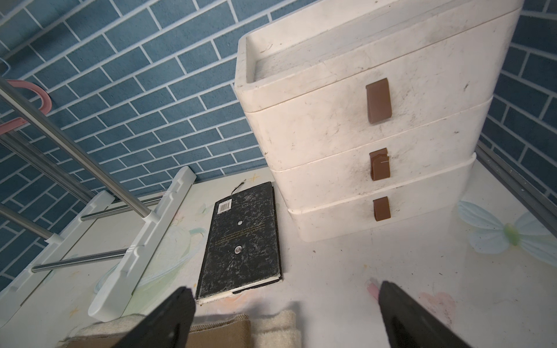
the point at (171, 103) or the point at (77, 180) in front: The point at (171, 103)
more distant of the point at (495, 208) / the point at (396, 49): The point at (495, 208)
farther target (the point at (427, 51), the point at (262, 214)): The point at (262, 214)
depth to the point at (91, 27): 15.9 inches
